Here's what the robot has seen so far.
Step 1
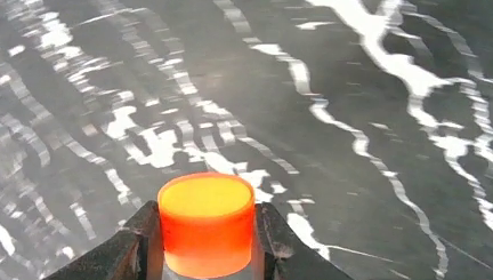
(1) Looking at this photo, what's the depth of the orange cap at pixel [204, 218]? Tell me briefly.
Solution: About 0.14 m.
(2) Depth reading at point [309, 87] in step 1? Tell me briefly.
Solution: Looks like 0.21 m.
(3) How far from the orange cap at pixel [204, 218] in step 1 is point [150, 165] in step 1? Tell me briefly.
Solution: I get 0.14 m.
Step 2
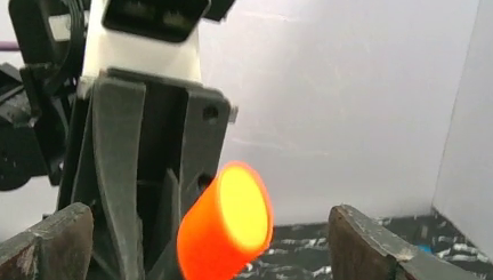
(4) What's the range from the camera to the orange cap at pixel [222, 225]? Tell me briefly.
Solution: Roughly 0.12 m.
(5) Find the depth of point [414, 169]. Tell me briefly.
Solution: About 0.85 m.
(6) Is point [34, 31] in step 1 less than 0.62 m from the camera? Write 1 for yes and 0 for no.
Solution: 1
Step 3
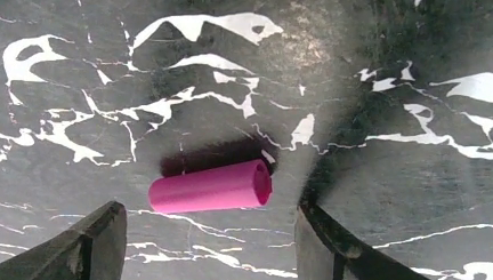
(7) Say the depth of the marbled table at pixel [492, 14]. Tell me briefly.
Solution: That's 0.08 m.
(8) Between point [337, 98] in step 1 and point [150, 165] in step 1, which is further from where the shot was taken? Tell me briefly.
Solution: Point [150, 165] in step 1 sits farther back.
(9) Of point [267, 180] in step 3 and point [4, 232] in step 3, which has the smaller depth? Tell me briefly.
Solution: I'd say point [267, 180] in step 3.
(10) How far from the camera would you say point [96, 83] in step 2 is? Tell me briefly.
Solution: The depth is 0.21 m.
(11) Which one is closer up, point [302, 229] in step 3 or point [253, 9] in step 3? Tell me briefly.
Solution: point [253, 9] in step 3
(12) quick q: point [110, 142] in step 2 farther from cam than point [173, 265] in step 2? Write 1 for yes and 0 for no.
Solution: 1
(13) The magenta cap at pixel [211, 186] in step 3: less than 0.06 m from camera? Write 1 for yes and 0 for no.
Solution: 0
